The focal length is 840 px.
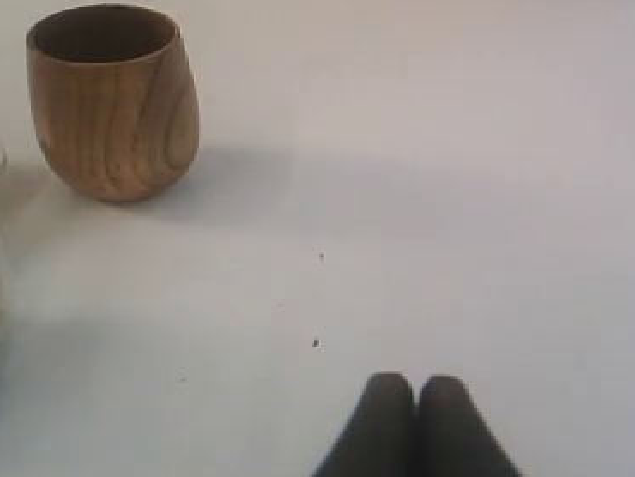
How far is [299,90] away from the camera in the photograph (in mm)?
548

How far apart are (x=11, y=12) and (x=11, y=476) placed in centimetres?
42.1

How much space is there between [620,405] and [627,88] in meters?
0.297

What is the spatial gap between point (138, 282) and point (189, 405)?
8.1 centimetres

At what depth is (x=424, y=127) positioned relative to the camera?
51.1cm

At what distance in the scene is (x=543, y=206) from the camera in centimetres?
44.3

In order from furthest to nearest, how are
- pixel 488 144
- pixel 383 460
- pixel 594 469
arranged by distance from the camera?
pixel 488 144 → pixel 594 469 → pixel 383 460

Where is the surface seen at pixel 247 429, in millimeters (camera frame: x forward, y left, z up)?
(322, 26, -72)

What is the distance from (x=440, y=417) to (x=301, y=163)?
37.9cm

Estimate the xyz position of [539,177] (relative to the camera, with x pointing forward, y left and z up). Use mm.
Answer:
(466, -125, 34)

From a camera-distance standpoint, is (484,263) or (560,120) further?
(560,120)

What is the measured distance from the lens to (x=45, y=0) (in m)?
0.655

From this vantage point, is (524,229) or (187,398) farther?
(524,229)

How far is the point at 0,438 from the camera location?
0.322 m

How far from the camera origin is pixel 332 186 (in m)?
0.456

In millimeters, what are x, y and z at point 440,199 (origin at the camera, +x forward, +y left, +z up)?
(447, -65, 21)

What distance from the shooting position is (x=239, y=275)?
39.7cm

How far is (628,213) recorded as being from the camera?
43.8 centimetres

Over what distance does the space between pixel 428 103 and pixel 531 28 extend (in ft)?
0.514

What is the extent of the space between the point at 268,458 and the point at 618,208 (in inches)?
9.52

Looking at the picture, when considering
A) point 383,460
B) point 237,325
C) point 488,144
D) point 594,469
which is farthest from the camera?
point 488,144

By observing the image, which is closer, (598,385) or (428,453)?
(428,453)

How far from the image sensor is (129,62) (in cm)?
38.9
